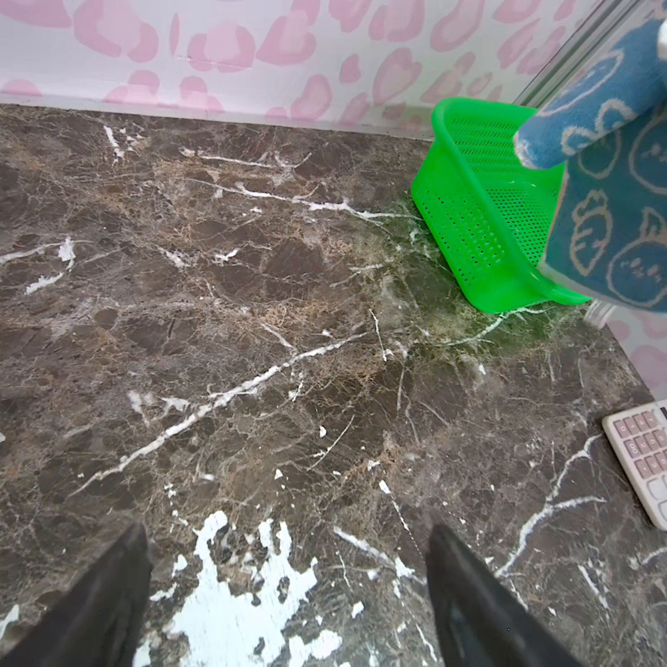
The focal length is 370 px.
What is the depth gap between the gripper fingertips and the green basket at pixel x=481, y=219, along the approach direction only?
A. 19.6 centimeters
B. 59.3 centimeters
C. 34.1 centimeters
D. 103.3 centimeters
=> C
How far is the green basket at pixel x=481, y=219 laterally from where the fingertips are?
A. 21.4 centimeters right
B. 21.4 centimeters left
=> A
